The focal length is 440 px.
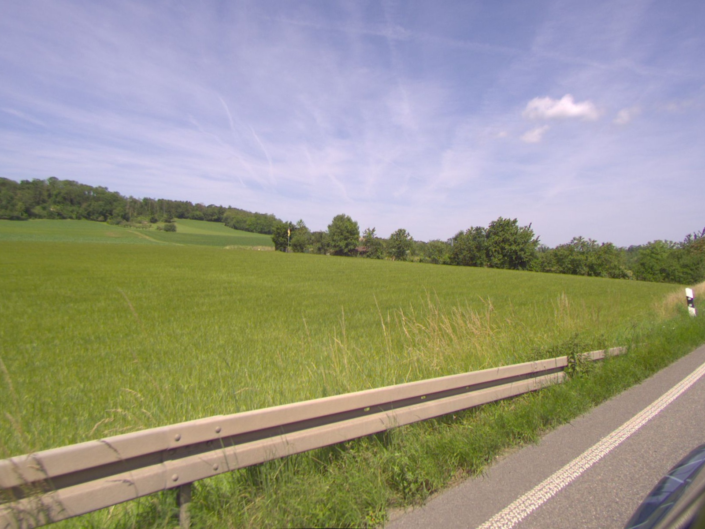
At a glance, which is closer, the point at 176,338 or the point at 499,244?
the point at 176,338

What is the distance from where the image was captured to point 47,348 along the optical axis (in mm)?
10422

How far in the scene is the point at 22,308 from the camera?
15.5 meters

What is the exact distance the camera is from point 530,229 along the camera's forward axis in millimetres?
80054

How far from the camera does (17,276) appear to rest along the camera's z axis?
25.0 meters

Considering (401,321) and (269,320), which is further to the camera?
(401,321)

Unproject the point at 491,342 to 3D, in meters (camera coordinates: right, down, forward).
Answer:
(4.42, 2.39, 14.26)

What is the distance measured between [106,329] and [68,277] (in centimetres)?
1636

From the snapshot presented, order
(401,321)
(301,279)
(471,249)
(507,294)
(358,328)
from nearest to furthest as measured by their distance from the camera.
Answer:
(358,328)
(401,321)
(507,294)
(301,279)
(471,249)

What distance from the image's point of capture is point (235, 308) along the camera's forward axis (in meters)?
17.6

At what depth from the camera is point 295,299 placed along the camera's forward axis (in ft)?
69.1

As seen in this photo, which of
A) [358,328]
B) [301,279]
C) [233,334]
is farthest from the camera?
[301,279]

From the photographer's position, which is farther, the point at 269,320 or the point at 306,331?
the point at 269,320

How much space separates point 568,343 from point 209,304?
13.9 m

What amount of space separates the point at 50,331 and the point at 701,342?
15611mm

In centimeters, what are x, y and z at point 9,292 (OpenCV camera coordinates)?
(-1558, 121, 1906)

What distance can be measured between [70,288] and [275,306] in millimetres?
11117

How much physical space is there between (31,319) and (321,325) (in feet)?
31.3

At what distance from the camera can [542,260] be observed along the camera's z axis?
256 feet

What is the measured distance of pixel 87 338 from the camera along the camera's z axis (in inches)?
456

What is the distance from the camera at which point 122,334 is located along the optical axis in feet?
40.0

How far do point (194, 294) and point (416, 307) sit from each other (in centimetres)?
1055

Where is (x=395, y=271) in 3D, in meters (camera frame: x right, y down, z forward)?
(4.34, 0.66, 44.68)
